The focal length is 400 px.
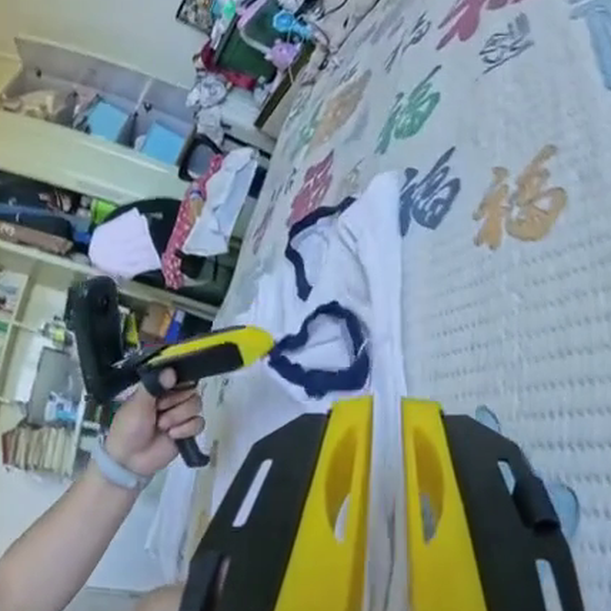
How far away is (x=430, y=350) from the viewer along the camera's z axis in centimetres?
22.2

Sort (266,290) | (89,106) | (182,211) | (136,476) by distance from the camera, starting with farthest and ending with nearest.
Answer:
(89,106) → (182,211) → (266,290) → (136,476)

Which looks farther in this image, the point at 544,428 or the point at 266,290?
the point at 266,290

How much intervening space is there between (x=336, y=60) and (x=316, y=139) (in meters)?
0.44

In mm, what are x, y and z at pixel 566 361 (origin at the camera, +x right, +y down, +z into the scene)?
(106, 18, 140)

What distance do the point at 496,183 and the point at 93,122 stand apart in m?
2.89

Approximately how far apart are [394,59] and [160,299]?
2078 millimetres

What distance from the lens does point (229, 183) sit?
1475 mm

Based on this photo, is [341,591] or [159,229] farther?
[159,229]

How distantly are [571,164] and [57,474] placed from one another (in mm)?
2560

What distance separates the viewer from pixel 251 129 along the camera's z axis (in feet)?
6.23

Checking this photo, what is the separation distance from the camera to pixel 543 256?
173 millimetres

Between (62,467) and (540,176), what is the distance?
8.134ft

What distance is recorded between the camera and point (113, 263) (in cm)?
172.5

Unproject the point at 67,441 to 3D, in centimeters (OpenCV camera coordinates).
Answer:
(-136.9, 66.7, 199.0)

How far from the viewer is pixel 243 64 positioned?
171.9cm

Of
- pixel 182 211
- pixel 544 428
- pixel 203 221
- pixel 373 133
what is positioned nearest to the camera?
pixel 544 428

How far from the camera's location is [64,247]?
2.19 meters

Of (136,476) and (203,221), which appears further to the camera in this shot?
(203,221)

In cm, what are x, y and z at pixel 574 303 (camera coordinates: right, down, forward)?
(11.3, -0.7, 14.7)

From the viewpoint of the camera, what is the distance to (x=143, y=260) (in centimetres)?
173.4

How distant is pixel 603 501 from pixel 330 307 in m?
0.27

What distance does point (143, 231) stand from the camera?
5.883ft
